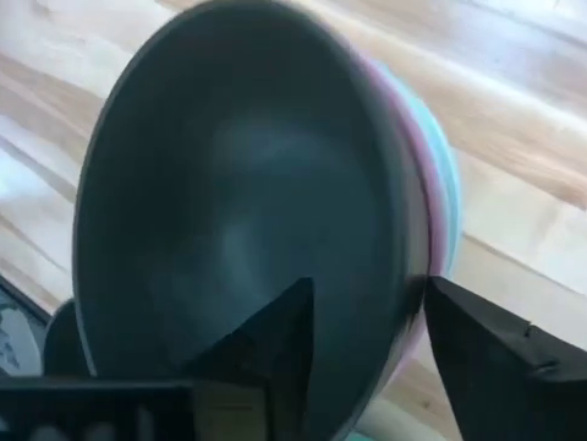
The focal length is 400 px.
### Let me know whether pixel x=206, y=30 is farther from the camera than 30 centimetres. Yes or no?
no

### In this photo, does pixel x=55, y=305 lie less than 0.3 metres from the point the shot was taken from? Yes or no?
no

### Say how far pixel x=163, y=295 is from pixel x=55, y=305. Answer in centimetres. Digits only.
31.1

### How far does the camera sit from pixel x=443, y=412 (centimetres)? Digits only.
26.3

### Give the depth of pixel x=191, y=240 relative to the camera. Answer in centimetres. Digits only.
18.0

